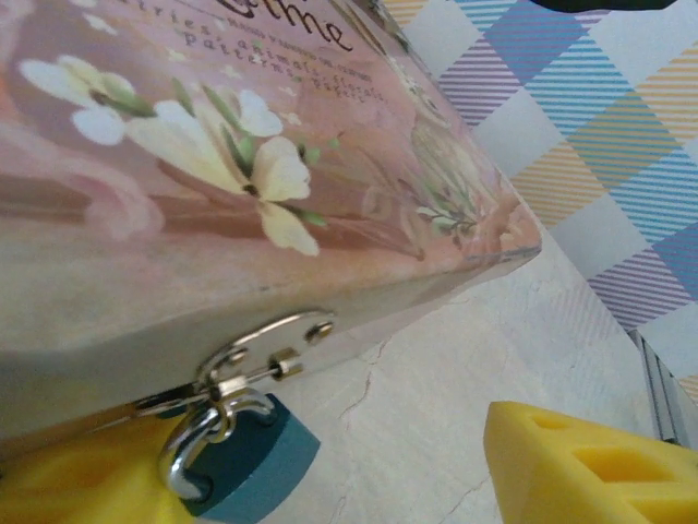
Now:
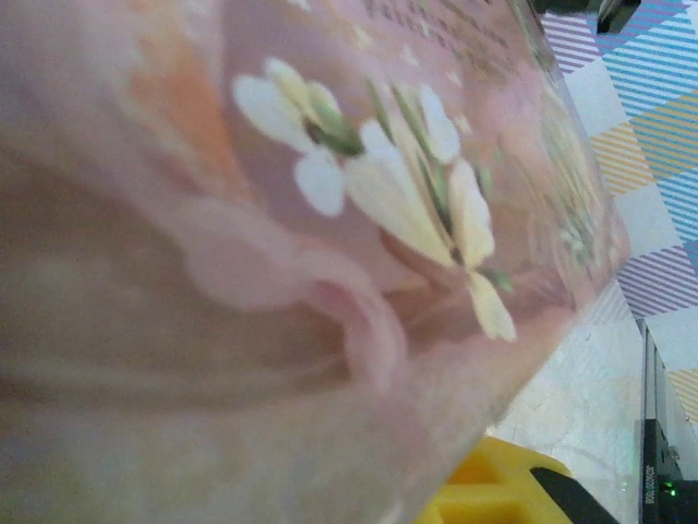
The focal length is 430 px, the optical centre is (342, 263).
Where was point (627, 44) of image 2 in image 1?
[545, 71]
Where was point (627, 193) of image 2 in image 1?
[582, 208]
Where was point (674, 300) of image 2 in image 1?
[660, 304]
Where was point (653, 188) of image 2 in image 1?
[607, 198]
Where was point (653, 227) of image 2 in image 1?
[619, 235]
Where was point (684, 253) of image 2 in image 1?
[656, 255]
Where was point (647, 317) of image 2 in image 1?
[639, 326]
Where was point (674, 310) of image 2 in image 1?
[664, 314]
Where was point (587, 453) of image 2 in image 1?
hidden
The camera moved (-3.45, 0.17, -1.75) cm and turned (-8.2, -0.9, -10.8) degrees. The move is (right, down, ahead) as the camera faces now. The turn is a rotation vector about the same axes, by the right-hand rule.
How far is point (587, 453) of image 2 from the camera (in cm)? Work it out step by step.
Same point in image 1: hidden, so can't triangulate
Depth by eye ≈ 28.3 cm
